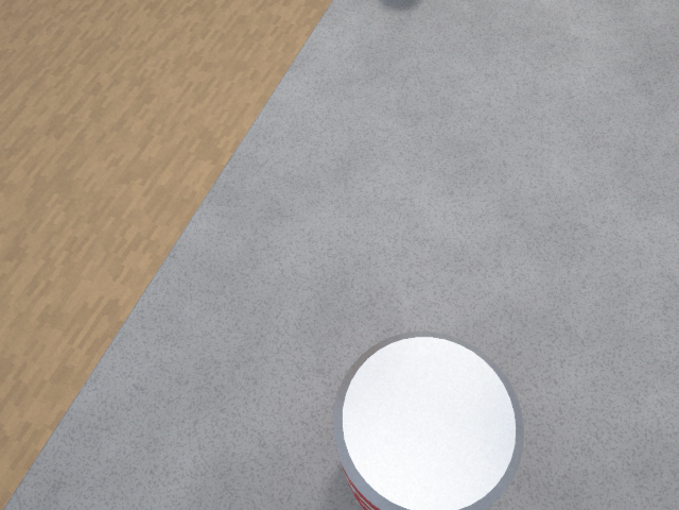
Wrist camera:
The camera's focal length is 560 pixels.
In the real scene, the can seen at (427, 425) and point (55, 15) are separated by 181.3 centimetres, point to point.
The scene depth at point (12, 458) is 102.5 centimetres.
The vector from point (160, 168) to point (259, 45) has a length of 45.6 centimetres.
Out of point (151, 487) and the can seen at (427, 425), the one further from the camera is point (151, 487).
Along the camera's viewing axis, point (431, 504) is 20.0 centimetres out.
Measured from the camera, point (160, 168) is 132.7 centimetres away.
Along the camera's viewing axis, point (143, 509) is 30.7 centimetres out.
